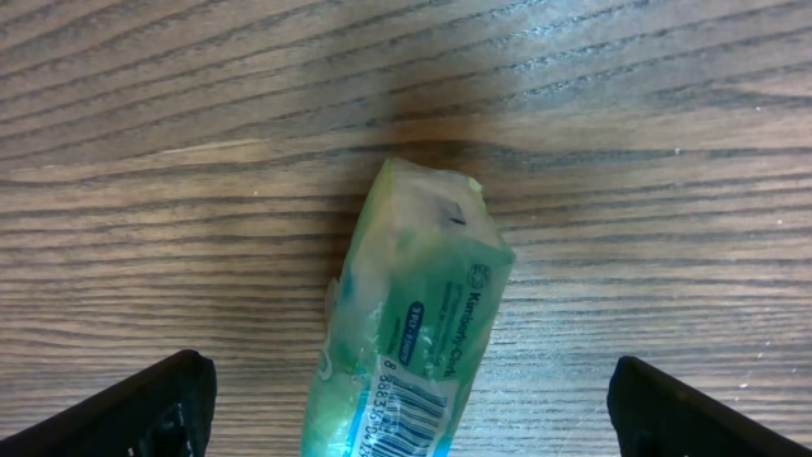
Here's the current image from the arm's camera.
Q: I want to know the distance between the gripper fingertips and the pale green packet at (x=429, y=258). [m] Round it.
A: 0.04
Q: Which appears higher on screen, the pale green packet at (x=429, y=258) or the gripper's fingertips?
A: the pale green packet at (x=429, y=258)
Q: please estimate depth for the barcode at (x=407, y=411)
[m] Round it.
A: 0.08
